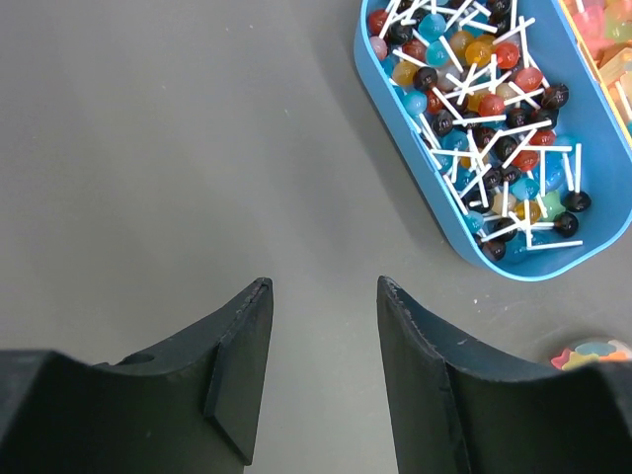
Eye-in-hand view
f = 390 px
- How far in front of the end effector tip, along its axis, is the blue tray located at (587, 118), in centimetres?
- 11.2 cm.
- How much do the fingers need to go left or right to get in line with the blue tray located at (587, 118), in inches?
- Right by 5.9 in.
